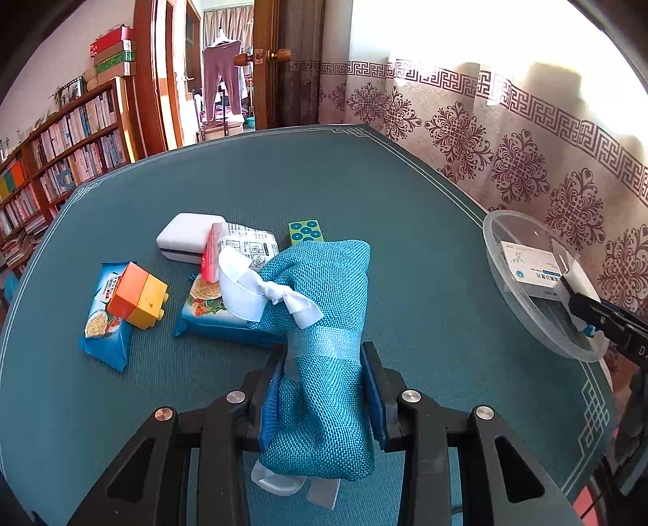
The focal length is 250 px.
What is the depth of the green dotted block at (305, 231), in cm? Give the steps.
Real size ≈ 3.0 cm
Edge pixels: (288, 234), (321, 229)
Apparent size = √((321 − 288)² + (234 − 229)²) = 33 px
Distance from the camera = focal length × real size / apparent size = 250 × 3.0 / 33 = 22.7 cm
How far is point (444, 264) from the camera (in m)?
0.23
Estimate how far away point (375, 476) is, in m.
0.11
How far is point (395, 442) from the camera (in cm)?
6.4
